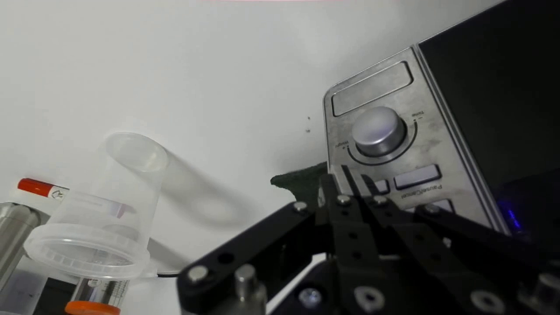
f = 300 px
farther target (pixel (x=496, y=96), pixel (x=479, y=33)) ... pixel (x=479, y=33)
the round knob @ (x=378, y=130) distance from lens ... 18 cm
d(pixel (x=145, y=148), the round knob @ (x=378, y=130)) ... 27 cm
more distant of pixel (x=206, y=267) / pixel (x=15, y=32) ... pixel (x=15, y=32)
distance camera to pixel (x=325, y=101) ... 25 cm
